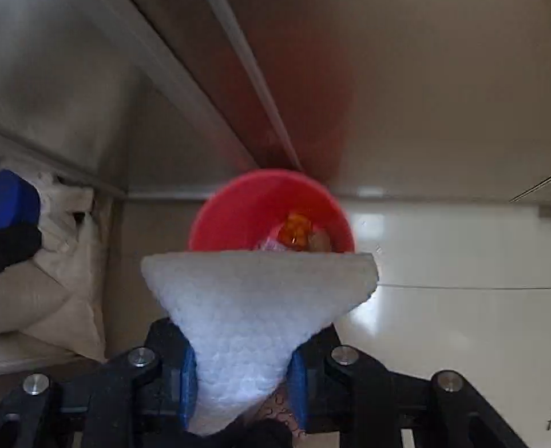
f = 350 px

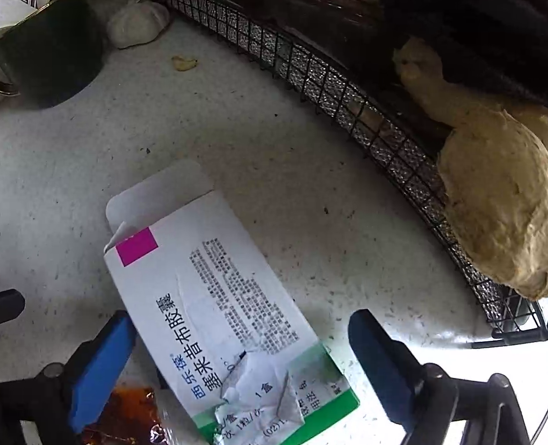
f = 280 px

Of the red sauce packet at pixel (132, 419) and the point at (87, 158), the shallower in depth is the red sauce packet at pixel (132, 419).
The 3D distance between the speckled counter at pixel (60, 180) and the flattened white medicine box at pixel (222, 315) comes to 17.2 cm.
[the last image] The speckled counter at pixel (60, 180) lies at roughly 16.7 cm from the camera.
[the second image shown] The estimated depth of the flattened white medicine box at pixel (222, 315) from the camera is 10.7 cm.
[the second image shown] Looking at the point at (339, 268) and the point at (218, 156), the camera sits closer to the point at (339, 268).
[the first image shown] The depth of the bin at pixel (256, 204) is 49.4 cm.
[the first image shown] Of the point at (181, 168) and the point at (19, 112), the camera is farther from the point at (181, 168).
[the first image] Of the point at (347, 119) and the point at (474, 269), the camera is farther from the point at (474, 269).
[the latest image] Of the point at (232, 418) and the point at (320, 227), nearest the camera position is the point at (232, 418).
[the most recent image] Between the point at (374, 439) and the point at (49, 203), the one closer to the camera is the point at (374, 439).
